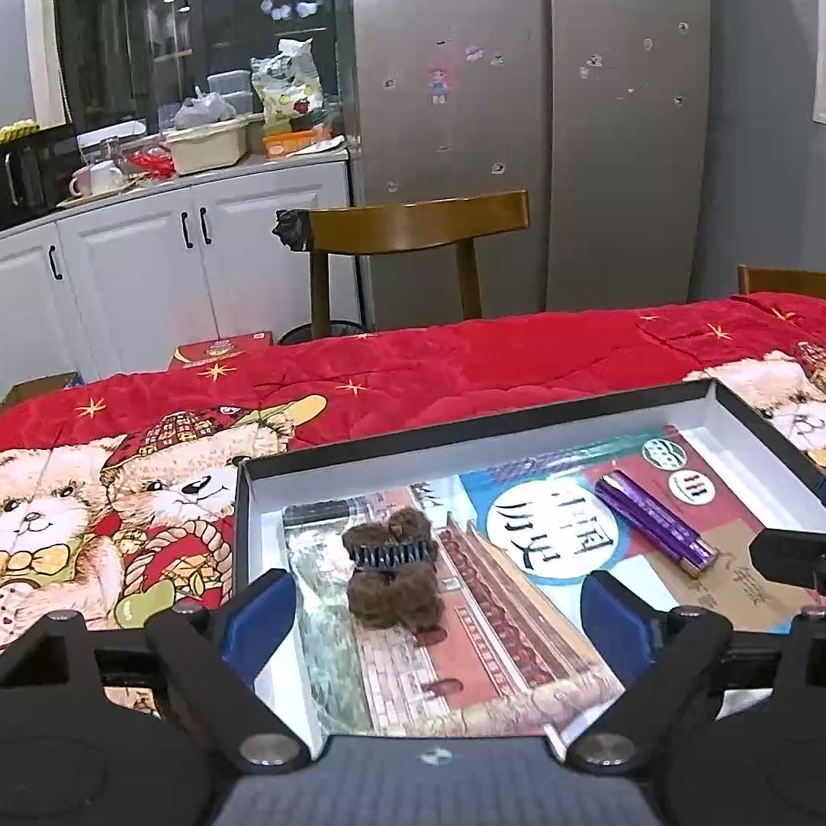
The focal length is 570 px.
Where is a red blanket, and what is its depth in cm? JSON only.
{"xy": [103, 519], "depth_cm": 32.8}
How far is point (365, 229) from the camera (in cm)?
99.0
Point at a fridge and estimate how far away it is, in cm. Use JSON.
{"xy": [552, 82], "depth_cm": 111.2}
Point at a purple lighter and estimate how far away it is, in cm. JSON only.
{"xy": [615, 488], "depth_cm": 31.5}
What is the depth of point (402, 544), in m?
0.263
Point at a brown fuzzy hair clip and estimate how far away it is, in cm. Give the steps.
Pixel: (391, 588)
Edge pixels: (351, 578), (436, 569)
Apparent span = sqrt((436 - 351)^2 + (578 - 569)^2) = 85 px
Real span: about 3.8 cm
Depth = focal length * real span / apparent span = 570 * 3.8 / 85 = 25.5 cm
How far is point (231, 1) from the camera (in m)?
1.420
